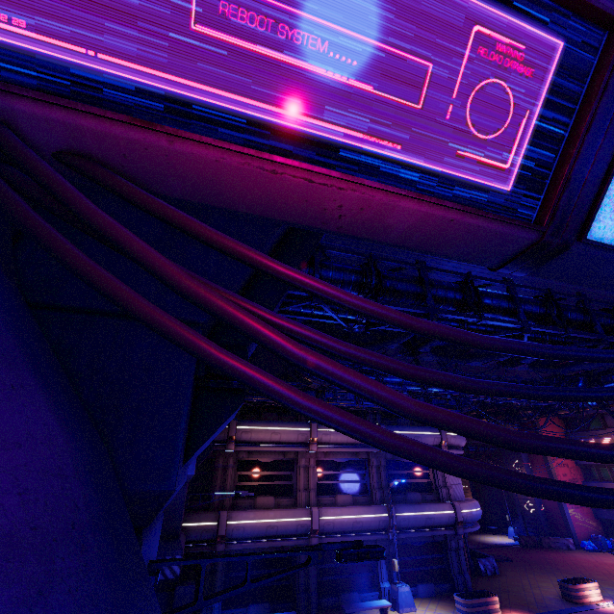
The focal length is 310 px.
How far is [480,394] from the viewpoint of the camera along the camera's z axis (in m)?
2.14

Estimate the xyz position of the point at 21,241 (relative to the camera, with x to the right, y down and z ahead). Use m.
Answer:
(-3.37, -0.78, 3.64)

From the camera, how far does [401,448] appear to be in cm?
160

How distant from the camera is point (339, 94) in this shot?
6.32ft

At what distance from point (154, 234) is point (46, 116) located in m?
2.66

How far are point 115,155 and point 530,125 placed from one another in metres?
2.84

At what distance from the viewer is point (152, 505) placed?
3.01 m

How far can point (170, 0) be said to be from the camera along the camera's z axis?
5.32 feet

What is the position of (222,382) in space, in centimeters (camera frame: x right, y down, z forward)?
(-113, 102, 413)

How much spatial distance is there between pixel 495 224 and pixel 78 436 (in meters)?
3.25

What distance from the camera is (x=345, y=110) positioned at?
77.2 inches

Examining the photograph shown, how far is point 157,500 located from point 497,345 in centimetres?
333

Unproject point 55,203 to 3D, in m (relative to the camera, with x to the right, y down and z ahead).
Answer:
(-1.48, -0.61, 1.81)

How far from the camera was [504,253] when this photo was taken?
8.78 ft

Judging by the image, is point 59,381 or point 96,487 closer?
point 96,487

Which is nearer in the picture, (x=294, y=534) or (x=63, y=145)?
(x=63, y=145)

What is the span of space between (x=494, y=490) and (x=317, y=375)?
156ft

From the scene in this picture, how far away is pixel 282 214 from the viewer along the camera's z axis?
88.8 inches

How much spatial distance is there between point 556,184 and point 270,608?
71.1ft

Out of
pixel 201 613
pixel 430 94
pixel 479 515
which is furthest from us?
pixel 479 515

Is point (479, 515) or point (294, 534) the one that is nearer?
point (294, 534)

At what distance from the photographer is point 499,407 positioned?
91.1ft

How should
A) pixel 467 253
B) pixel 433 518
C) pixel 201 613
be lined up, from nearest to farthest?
pixel 467 253 < pixel 201 613 < pixel 433 518
